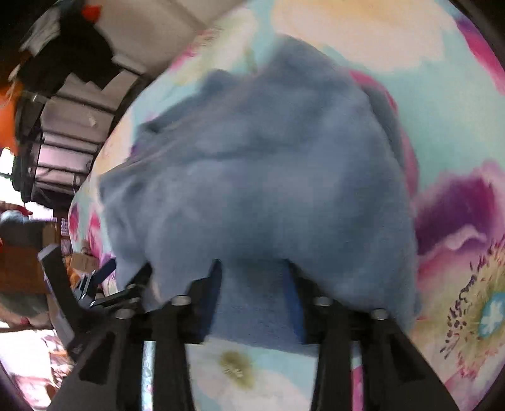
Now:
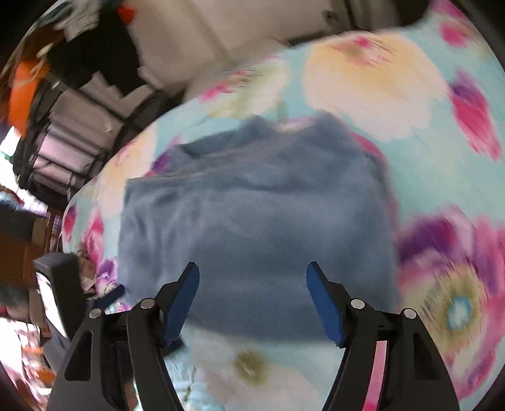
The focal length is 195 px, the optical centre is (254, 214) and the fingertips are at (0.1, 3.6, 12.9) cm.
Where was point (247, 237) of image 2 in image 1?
[210, 223]
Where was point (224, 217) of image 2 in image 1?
[184, 201]
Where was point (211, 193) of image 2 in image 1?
[171, 173]
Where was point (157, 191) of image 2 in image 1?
[127, 180]
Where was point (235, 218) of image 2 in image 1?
[196, 201]
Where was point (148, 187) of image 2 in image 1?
[117, 179]
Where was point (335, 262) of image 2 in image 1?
[326, 248]
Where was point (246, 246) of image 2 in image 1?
[210, 234]
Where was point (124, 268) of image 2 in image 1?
[118, 264]
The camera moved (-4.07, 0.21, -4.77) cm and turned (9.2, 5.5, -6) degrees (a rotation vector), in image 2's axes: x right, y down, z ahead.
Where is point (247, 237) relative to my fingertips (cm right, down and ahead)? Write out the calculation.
Same point in image 1: (210, 223)
Lens distortion: small
With the camera's turn undone = (210, 223) rotated by (-9.2, -5.5, 6) degrees = (186, 250)
Shift in x = 186 − 247 = -61 px
Pixels from centre = 186 − 254 = -68 px
Depth = (focal length × move right − pixels from centre × move ahead) / shift = (195 × (-4.07) − (-68) × (-4.77)) / (-61) = (-793.65 − 324.36) / (-61) = -1118.01 / (-61) = 18.3 cm
Right of the camera = (x − centre x) × depth / focal length = (247 − 254) × 18.3 / 195 = -0.7 cm
Down from the camera = (y − centre y) × depth / focal length = (237 − 214) × 18.3 / 195 = 2.2 cm
From the fingertips = (right, down, depth) − fingertips = (-0.7, 2.2, 18.3) − (0.1, 3.6, 12.9) = (-0.8, -1.4, 5.4) cm
Between the fingers? no
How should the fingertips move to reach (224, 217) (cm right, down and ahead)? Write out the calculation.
Same point in image 1: (184, 201)
Lens distortion: small
With the camera's turn undone = (184, 201) rotated by (-9.2, -5.5, 6) degrees = (162, 224)
Shift in x = 162 − 224 = -62 px
Pixels from centre = 162 − 254 = -92 px
Depth = (focal length × move right − pixels from centre × move ahead) / shift = (195 × (-4.07) − (-92) × (-4.77)) / (-62) = (-793.65 − 438.84) / (-62) = -1232.49 / (-62) = 19.9 cm
Right of the camera = (x − centre x) × depth / focal length = (224 − 254) × 19.9 / 195 = -3.1 cm
Down from the camera = (y − centre y) × depth / focal length = (217 − 214) × 19.9 / 195 = 0.3 cm
From the fingertips = (right, down, depth) − fingertips = (-3.1, 0.3, 19.9) − (0.1, 3.6, 12.9) = (-3.2, -3.3, 7.0) cm
Between the fingers? no
